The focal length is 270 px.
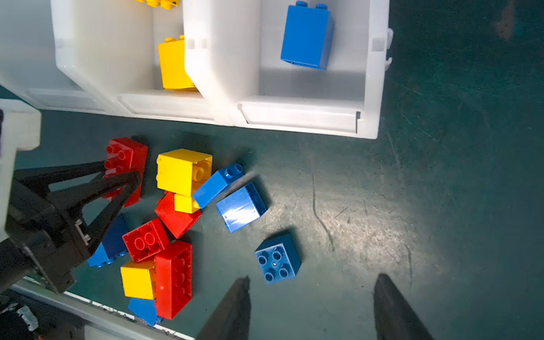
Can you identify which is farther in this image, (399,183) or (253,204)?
(253,204)

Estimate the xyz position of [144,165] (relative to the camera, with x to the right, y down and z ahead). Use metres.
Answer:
(-0.139, -0.007, 0.322)

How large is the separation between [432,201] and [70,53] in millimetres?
312

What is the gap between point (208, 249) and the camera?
0.314m

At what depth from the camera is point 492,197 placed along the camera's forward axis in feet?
0.641

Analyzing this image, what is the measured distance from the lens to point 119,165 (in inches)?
12.15

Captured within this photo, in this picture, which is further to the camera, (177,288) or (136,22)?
(177,288)

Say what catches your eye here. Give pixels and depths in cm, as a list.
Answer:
- lone blue square brick [278,257]: 25.8 cm

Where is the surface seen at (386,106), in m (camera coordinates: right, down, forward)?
(0.097, -0.050, 0.211)

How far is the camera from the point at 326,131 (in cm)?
20.2

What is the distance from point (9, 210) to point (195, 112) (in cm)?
14.4

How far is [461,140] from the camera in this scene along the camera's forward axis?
195 millimetres

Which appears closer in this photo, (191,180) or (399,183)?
(399,183)

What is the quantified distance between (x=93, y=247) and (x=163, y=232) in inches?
2.38

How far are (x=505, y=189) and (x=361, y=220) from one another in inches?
4.55

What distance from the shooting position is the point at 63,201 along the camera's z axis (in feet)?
0.795

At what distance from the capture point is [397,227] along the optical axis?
22.9 centimetres

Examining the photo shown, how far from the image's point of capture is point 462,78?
18.6cm
